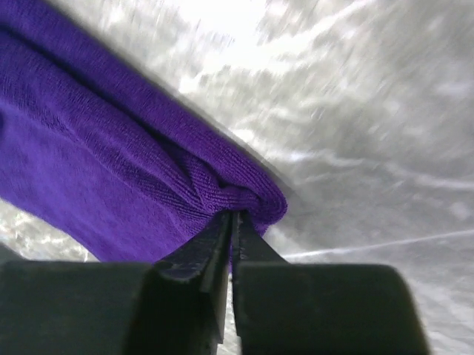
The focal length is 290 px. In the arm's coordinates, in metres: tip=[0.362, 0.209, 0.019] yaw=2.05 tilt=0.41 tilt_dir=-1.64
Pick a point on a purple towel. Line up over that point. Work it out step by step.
Purple towel: pixel (104, 158)
Going straight down, the gripper lands at: (237, 203)
Gap right in the image: about -0.061 m
Gap up in the image: about 0.028 m
Image right, in the arm's axes = (cos(yaw), sin(yaw)) = (cos(2.05), sin(2.05)) = (-0.461, 0.887)
Image up, in the arm's axes = (-sin(yaw), cos(yaw)) = (-0.887, -0.461)
Move = gap right * image right + gap up * image up = -0.061 * (-0.461, 0.887) + 0.028 * (-0.887, -0.461) = (0.003, -0.067) m
Target = tip + move = (0.362, 0.209) + (0.003, -0.067) = (0.365, 0.142) m
Distance to move = sqrt(0.003^2 + (-0.067)^2) = 0.067 m
Lined up before moving (within 0.02 m)? 0.067 >= 0.02, so no
